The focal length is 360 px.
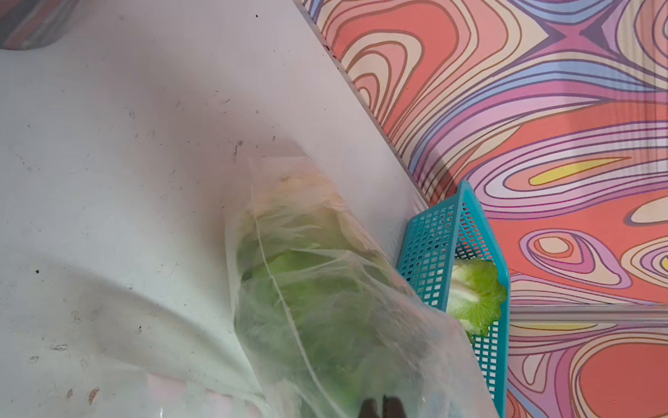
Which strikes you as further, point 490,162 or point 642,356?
point 642,356

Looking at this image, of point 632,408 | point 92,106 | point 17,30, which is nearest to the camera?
point 17,30

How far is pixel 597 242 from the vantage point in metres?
0.662

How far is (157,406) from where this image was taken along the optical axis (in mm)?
268

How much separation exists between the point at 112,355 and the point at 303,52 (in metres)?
0.346

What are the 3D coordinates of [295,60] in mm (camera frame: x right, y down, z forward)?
(-42, -160, 434)

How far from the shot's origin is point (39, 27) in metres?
0.228

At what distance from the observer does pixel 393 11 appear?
46.0cm

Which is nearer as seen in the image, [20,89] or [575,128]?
[20,89]

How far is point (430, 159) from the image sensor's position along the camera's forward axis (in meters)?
0.630

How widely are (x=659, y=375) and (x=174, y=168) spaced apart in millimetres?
965

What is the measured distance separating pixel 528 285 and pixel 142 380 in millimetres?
839

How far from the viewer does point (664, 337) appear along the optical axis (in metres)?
0.718

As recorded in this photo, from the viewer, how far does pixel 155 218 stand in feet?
0.942

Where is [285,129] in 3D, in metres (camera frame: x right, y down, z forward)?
(-0.049, -0.080, 0.405)

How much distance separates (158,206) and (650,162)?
2.140 ft

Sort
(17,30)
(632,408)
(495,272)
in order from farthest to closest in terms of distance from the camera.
(632,408), (495,272), (17,30)

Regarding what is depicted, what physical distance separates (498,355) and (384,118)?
0.413 meters

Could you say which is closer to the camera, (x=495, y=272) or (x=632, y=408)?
(x=495, y=272)

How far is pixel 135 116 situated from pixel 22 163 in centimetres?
7.5

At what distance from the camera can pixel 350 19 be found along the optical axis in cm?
48.4

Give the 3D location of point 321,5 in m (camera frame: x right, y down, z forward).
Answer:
(-0.012, -0.246, 0.480)

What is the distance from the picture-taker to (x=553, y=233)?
0.681m
